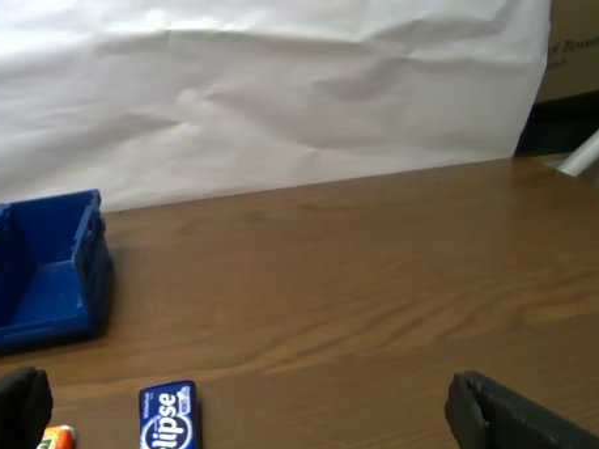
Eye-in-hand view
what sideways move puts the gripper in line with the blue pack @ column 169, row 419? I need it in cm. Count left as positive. +6
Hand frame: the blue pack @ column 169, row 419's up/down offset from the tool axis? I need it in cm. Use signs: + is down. +16
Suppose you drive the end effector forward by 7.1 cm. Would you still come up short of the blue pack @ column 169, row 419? Yep.
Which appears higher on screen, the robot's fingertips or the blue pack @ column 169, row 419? The robot's fingertips.
